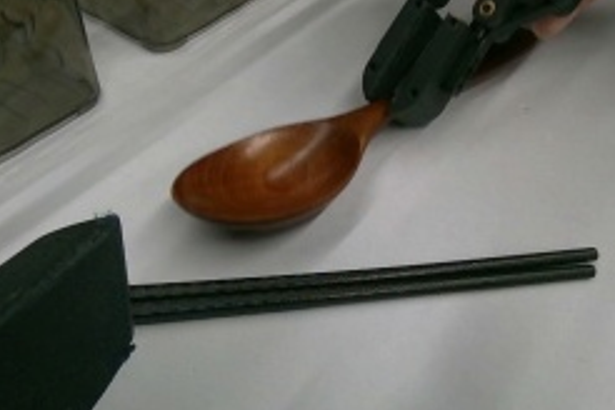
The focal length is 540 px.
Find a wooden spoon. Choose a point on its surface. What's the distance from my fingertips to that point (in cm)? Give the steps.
Where the fingertips would meet: at (391, 236), depth ≈ 11.4 cm
Wooden spoon: at (268, 181), depth ≈ 16.7 cm
Ahead = object depth - fingertip depth = 16.7 - 11.4 = 5.3 cm
Right of the fingertips ≈ -3.3 cm
Down from the fingertips ≈ -1.3 cm
Total distance = sqrt(ahead^2 + right^2 + down^2) = sqrt(5.3^2 + (-3.3)^2 + (-1.3)^2) = 6.4 cm
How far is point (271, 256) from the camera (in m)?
0.170
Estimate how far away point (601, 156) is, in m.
0.217
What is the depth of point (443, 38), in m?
0.192
